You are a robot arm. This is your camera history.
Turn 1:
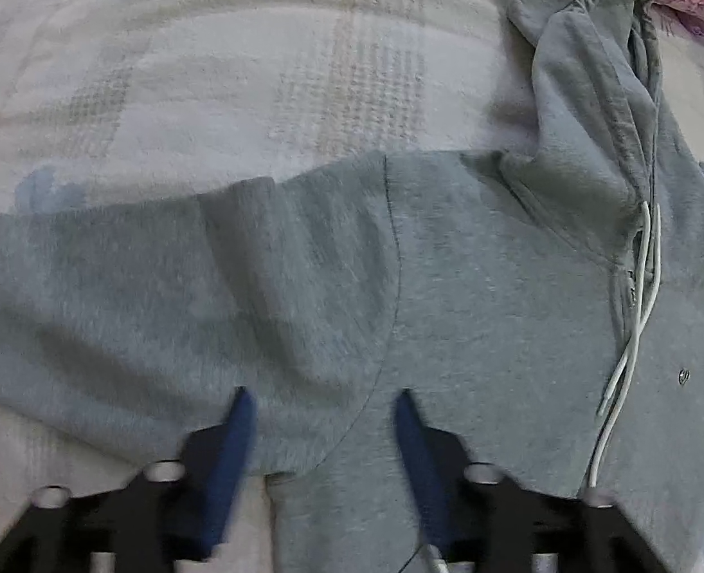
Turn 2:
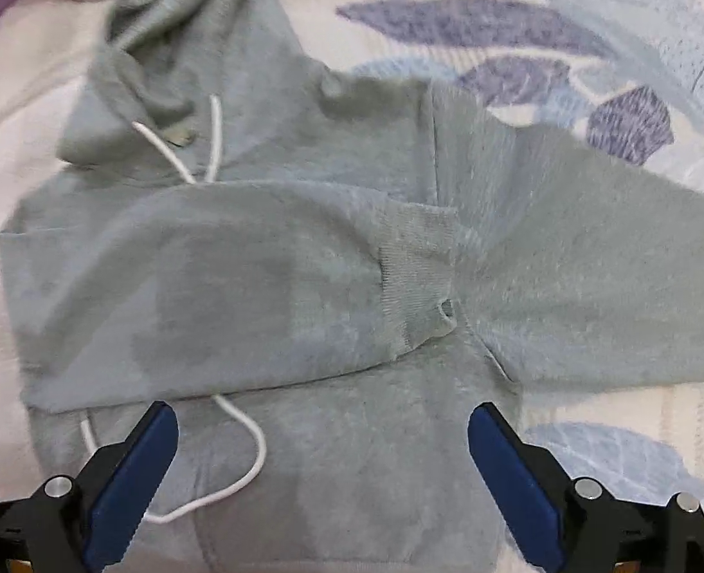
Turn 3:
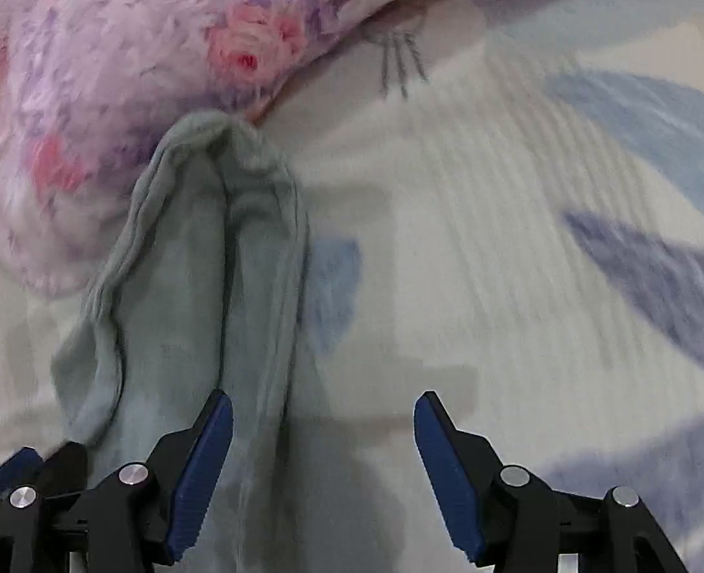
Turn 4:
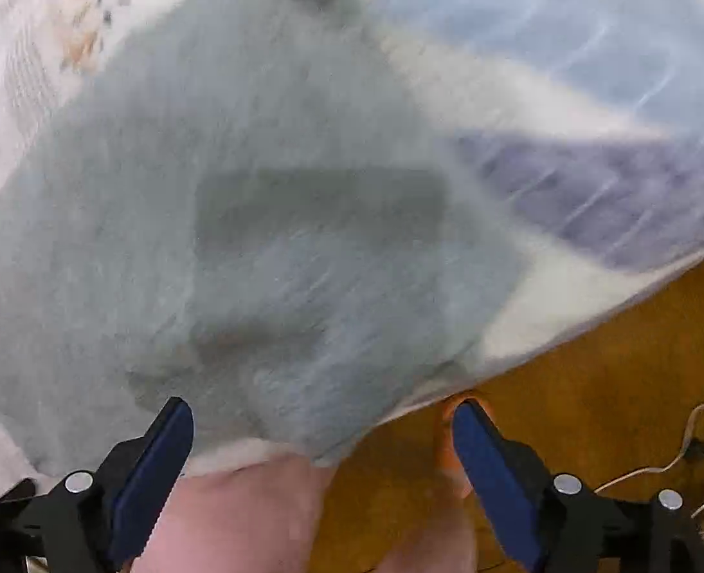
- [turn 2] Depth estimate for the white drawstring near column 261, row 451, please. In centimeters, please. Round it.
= 28
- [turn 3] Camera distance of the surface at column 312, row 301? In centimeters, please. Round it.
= 18
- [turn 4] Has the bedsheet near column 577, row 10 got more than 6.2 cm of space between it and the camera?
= Yes.
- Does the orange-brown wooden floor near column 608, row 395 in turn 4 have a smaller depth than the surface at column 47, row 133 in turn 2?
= No.
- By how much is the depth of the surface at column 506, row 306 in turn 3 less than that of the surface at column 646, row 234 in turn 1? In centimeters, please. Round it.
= 7
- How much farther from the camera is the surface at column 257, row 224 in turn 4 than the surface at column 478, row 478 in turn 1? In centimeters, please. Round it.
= 12
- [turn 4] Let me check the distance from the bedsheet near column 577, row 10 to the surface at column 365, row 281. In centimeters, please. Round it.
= 18
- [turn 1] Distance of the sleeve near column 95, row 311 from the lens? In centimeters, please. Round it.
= 22
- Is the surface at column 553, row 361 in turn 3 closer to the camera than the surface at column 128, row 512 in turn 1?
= No.
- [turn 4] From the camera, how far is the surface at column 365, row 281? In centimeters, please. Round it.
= 19
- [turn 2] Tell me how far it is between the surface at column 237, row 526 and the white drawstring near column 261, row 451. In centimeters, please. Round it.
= 8
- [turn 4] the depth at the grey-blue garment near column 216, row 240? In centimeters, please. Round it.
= 20
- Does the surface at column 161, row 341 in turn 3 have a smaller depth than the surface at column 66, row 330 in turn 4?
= Yes.
